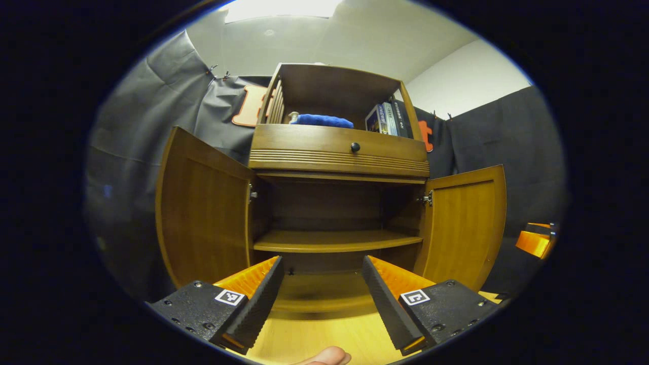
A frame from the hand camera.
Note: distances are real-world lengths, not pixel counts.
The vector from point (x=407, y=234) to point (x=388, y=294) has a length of 23.6 centimetres.
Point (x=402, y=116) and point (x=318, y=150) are 23.8 centimetres apart.
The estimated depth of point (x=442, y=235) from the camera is 17.0 centimetres.
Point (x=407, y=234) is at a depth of 26.8 centimetres.
